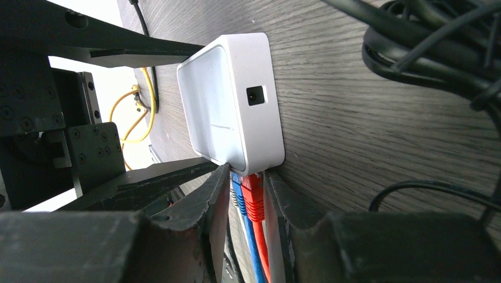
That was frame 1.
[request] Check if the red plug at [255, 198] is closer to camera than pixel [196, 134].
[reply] yep
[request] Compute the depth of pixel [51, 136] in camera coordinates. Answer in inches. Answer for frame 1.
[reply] Looking through the camera, pixel [51, 136] is about 5.6 inches away.
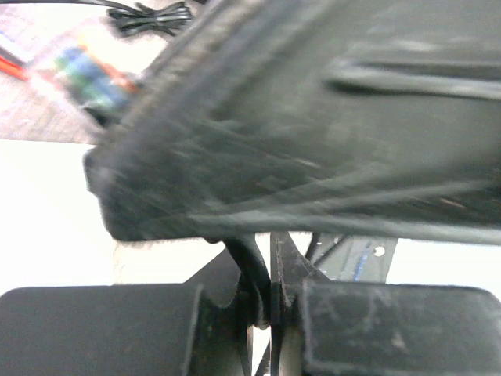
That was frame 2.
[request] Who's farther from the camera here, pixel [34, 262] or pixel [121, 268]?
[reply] Looking at pixel [34, 262] and pixel [121, 268], the one further back is pixel [121, 268].
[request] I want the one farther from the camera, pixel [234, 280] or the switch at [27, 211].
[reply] Comparing how far pixel [234, 280] and the switch at [27, 211] are from the camera, the farther is the switch at [27, 211].
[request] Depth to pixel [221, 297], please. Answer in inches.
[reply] The image puts pixel [221, 297] at a depth of 2.8 inches.
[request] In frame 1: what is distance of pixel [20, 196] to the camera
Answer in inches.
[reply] The distance from the camera to pixel [20, 196] is 4.9 inches.
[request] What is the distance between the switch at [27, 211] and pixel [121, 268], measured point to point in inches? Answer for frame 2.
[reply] The 3D distance between the switch at [27, 211] and pixel [121, 268] comes to 2.7 inches.
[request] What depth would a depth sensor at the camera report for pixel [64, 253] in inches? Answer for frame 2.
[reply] The camera sees pixel [64, 253] at a depth of 7.7 inches.
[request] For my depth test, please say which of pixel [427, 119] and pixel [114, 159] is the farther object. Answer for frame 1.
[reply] Looking at pixel [427, 119] and pixel [114, 159], the one further back is pixel [114, 159].
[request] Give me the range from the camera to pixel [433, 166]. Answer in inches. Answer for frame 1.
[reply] The range from the camera to pixel [433, 166] is 2.8 inches.
